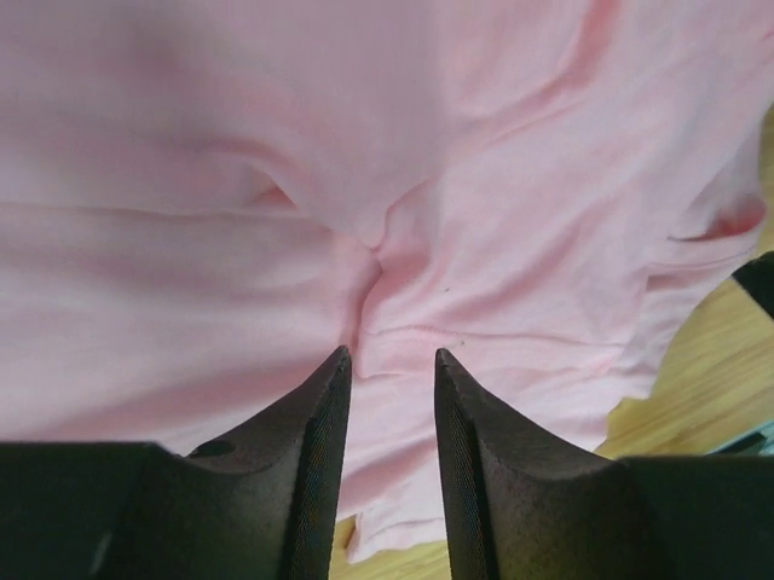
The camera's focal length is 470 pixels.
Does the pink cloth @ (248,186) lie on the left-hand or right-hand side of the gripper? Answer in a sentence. Relative to the end effector, the pink cloth falls on the left.
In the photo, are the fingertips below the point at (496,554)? No.
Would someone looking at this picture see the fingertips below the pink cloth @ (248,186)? Yes.
